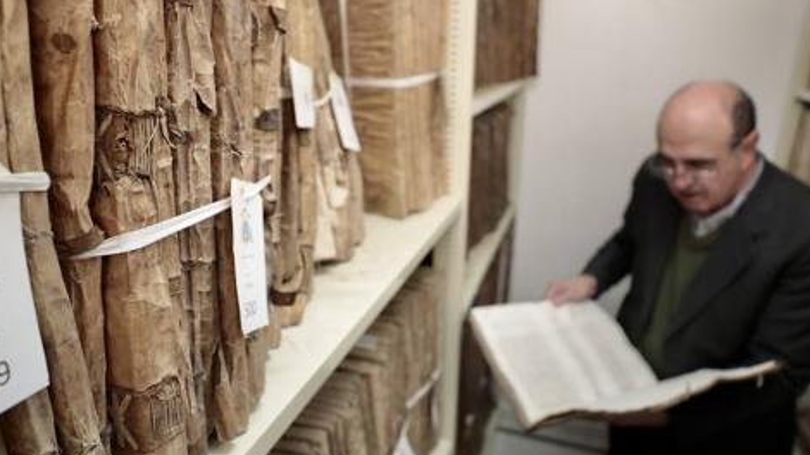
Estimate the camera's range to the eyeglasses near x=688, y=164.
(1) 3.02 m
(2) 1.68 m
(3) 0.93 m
3
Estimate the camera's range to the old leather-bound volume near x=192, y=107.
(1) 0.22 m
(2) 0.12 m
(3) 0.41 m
3
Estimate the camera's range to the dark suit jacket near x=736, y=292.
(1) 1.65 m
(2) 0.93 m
2
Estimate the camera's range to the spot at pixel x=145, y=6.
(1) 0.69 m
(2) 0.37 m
2
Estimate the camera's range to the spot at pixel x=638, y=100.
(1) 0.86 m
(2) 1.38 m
2
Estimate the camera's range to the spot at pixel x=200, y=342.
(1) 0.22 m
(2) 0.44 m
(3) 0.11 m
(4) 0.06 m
2
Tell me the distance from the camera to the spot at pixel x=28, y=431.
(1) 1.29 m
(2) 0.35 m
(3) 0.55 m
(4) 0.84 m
2
